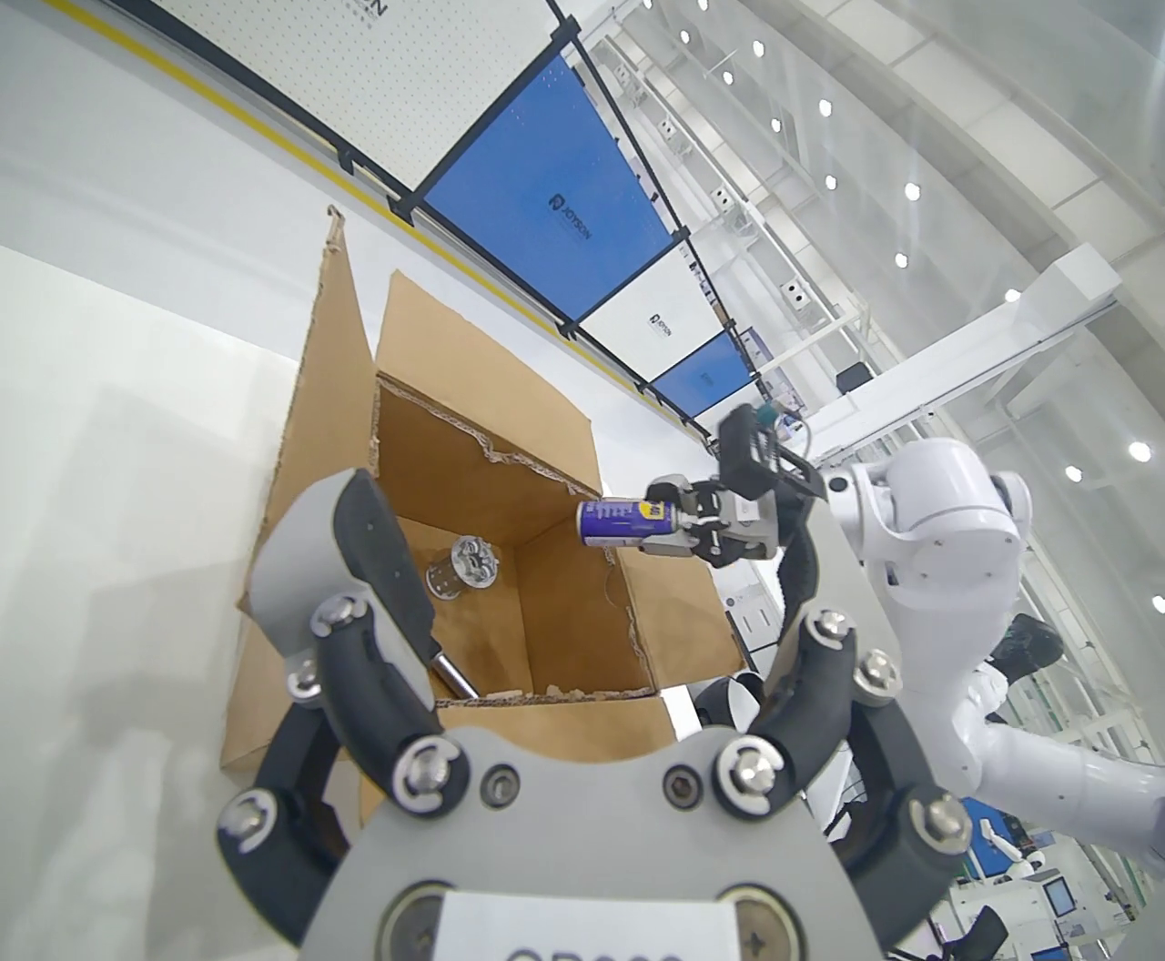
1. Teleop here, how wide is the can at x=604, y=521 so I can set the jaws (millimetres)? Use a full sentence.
A grasp on the can at x=604, y=521 requires a jaw opening of about 44 millimeters.
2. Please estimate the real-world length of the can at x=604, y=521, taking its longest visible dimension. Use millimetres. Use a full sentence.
The estimate for the length of the can at x=604, y=521 is 97 millimeters.
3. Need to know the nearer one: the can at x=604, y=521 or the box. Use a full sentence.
From the camera's viewpoint, the closer of the can at x=604, y=521 and the box is the can.
